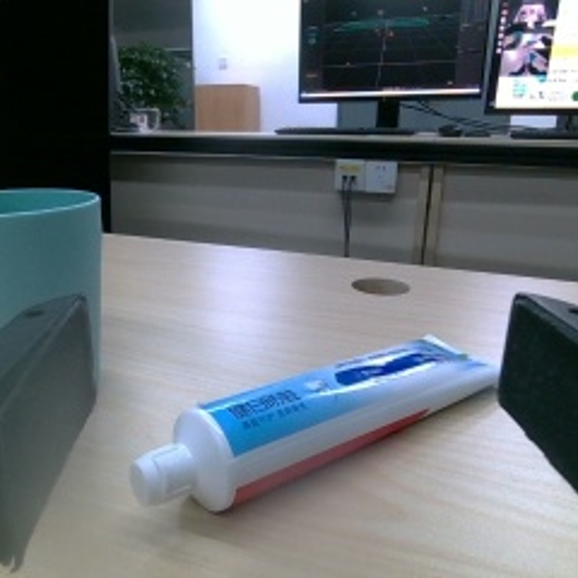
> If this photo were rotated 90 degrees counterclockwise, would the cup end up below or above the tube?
below
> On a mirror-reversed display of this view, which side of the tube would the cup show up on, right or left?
right
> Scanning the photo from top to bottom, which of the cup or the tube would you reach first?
the cup
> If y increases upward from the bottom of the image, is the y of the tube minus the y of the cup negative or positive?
negative
